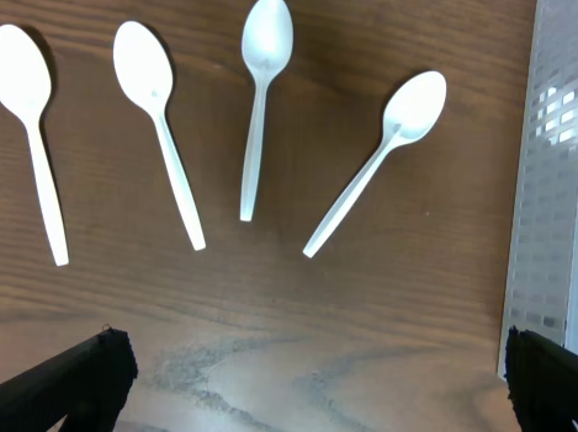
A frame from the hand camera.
If each half of the frame held a separate inventory, which half's inventory, right or left, would be missing the white plastic utensil at [17, 63]? Answer: right
On a centred gripper, which side is a bumper pad against the spoon at [414, 106] least needed, right or left? Answer: left
If x runs from the photo's left edge rightward, is the spoon at [414, 106]'s x minus the white plastic utensil at [17, 63]'s x negative? Answer: no
